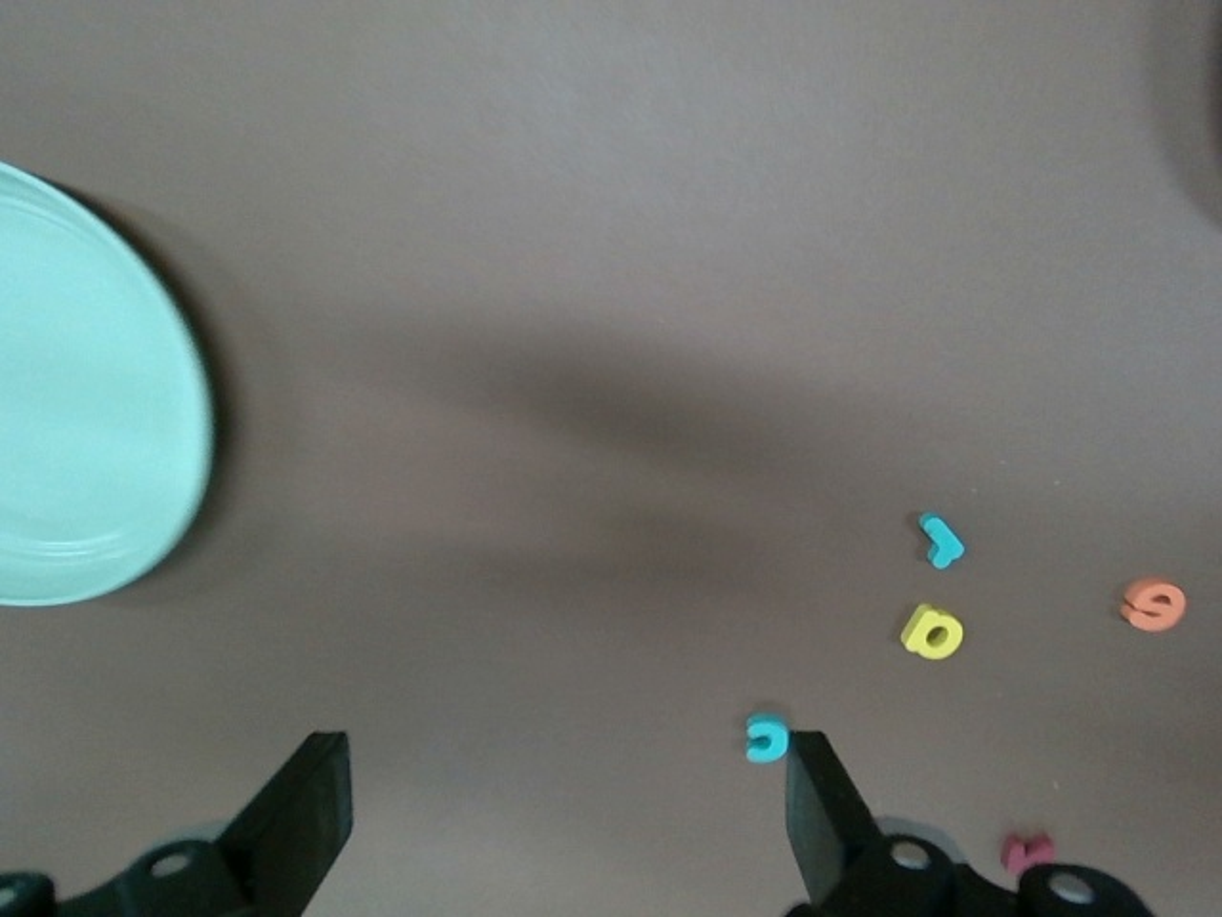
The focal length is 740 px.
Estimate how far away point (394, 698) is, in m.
0.382
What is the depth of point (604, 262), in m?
0.315
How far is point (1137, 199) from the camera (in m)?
0.303
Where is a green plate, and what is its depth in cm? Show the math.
Position in the image: (104, 383)
Endpoints: (105, 226), (105, 591)
Apparent size = 591 - 226 = 365 px
Physical size ≈ 16.3 cm
Distance = focal length * physical size / apparent size = 740 * 16.3 / 365 = 33.0 cm
